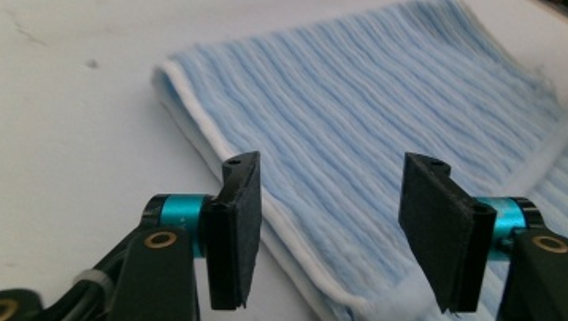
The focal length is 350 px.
i need the depth for point (x=452, y=62)
Answer in inches. Answer in a sentence.
Relative to the camera, point (x=452, y=62) sits at a depth of 10.8 in.
Between point (x=537, y=232) and point (x=59, y=99), which is nearer the lens? Answer in a sentence.
Comparing point (x=59, y=99) with point (x=537, y=232), the nearer to the camera is point (x=537, y=232).
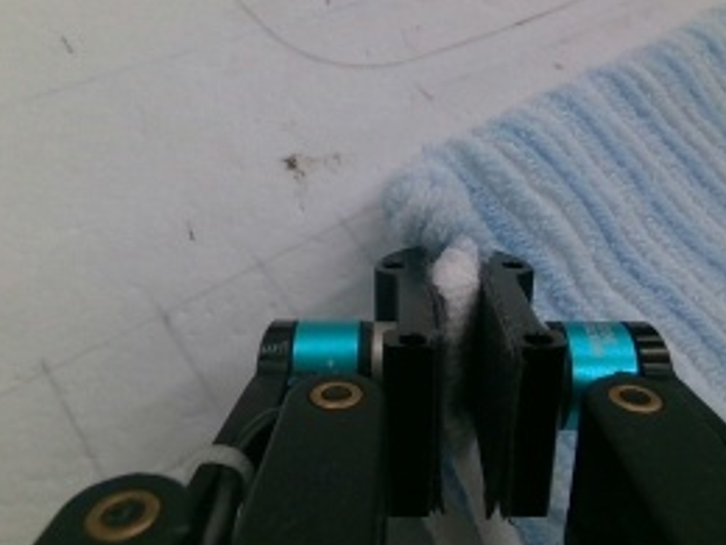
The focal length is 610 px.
i need the depth for point (x=135, y=387)
Answer in inches. Answer in a sentence.
Relative to the camera, point (x=135, y=387) sits at a depth of 4.0 in.
Between point (x=188, y=57) and point (x=249, y=395), which is nearer the lens? Answer in a sentence.
Comparing point (x=249, y=395) with point (x=188, y=57), the nearer to the camera is point (x=249, y=395).
